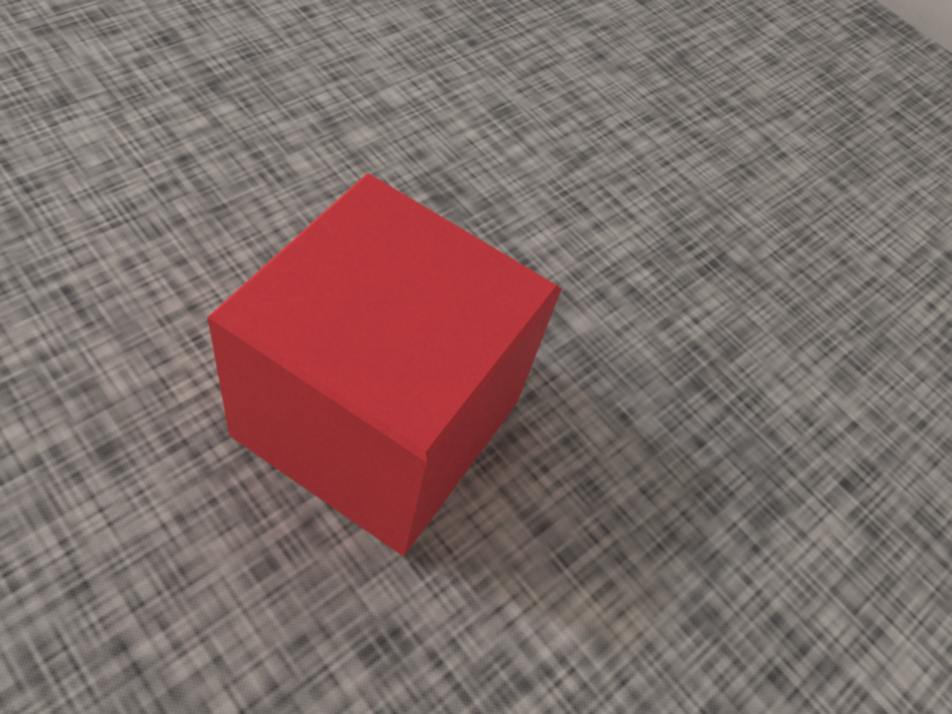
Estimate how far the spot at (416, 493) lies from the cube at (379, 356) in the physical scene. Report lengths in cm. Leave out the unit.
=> 3.1
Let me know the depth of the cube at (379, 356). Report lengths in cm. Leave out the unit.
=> 18.4
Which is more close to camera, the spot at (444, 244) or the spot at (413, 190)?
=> spot at (444, 244)
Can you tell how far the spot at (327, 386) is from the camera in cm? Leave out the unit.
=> 17.8
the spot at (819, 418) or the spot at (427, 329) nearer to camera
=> spot at (427, 329)
